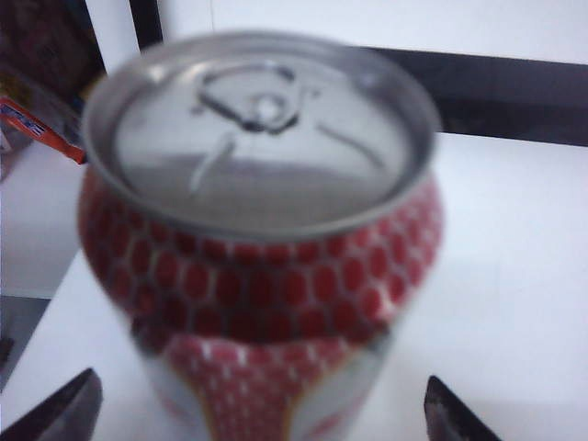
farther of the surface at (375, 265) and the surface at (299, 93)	surface at (299, 93)
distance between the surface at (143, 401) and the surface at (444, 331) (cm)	11.6
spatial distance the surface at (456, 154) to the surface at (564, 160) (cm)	6.8
